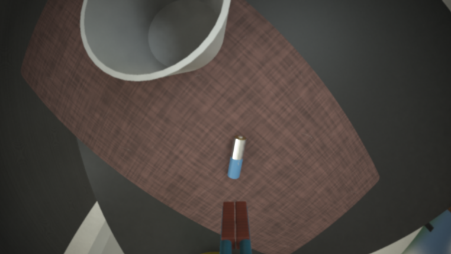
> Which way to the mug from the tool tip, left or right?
Left, no doubt.
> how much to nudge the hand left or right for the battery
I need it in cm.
From here, 0.3 cm right.
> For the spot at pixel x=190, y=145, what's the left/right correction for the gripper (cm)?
About 4.9 cm left.
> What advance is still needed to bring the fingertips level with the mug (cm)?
8.4 cm forward.
